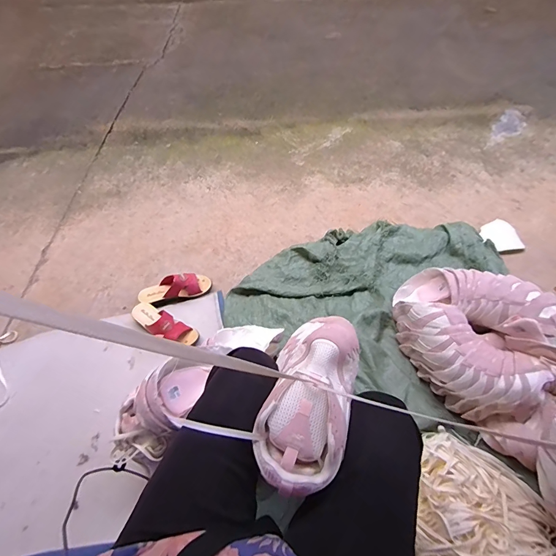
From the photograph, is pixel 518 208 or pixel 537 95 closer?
pixel 518 208

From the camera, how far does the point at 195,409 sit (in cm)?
52.8

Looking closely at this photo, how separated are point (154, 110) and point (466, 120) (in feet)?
5.777

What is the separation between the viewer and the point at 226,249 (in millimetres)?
1311

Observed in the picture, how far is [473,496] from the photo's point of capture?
76.0cm

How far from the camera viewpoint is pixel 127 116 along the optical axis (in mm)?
2022

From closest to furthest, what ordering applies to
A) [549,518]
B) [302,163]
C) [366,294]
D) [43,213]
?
[549,518] < [366,294] < [43,213] < [302,163]

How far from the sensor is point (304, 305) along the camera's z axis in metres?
1.139

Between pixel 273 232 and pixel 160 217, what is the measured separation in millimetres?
471

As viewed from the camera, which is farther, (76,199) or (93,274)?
(76,199)

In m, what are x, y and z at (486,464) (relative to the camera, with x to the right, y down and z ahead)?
(0.480, 0.429, 0.824)

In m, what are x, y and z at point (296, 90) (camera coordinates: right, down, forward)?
(0.115, -1.148, 2.155)

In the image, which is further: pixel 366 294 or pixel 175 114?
pixel 175 114

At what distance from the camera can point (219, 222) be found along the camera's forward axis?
1410 mm

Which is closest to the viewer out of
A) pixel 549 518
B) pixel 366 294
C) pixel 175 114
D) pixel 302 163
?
pixel 549 518

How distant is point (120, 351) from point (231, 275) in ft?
1.385

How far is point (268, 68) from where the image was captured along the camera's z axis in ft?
7.797

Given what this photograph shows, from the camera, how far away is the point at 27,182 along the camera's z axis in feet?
5.304

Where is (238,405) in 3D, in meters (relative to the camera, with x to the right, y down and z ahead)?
(-0.056, 0.180, 0.507)

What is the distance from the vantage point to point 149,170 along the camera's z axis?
65.46 inches

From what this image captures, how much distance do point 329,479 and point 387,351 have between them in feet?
2.079

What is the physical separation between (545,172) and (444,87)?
980mm

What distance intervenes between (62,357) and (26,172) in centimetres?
113.9
